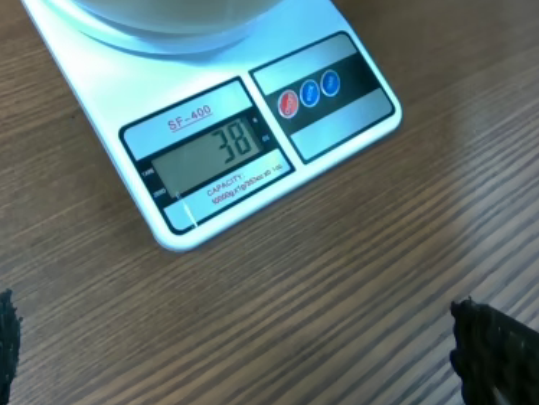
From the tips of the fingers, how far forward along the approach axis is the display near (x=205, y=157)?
around 12.7 cm

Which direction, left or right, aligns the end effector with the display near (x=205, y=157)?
left

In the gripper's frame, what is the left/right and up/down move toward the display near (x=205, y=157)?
left 1.8 cm, then down 2.4 cm

